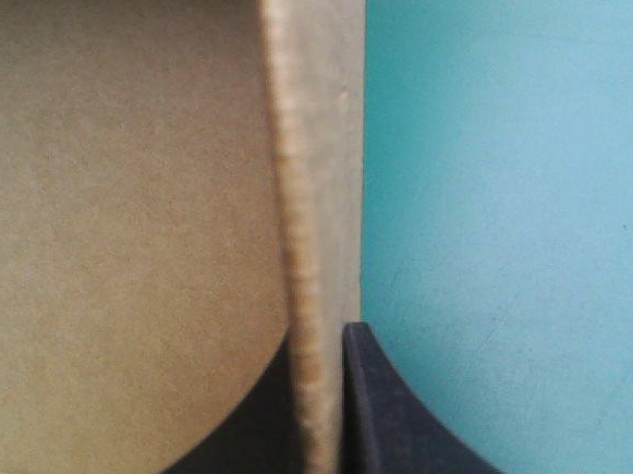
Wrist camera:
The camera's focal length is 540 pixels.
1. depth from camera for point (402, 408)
8.5 cm or so.
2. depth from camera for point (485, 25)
49.6 cm or so.
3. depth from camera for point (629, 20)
46.2 cm or so.
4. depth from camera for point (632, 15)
46.2 cm or so.
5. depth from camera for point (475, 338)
40.3 cm or so.
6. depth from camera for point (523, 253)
41.6 cm or so.
